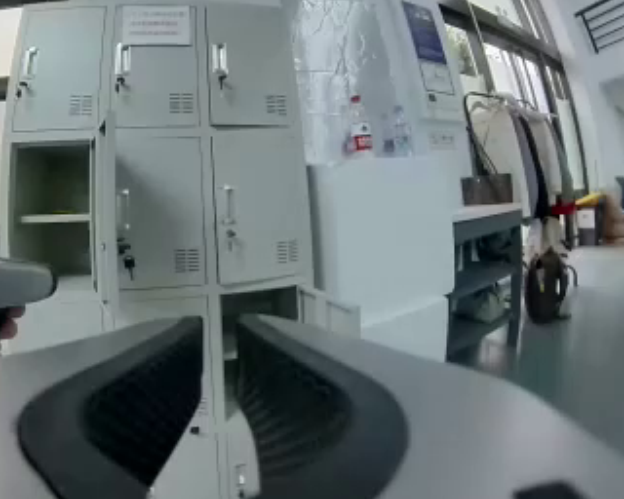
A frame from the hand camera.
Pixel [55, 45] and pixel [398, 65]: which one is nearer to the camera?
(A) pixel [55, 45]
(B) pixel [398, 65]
(A)
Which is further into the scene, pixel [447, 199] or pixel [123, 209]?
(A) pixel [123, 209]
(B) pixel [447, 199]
(B)
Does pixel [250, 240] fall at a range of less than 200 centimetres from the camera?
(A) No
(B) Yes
(B)
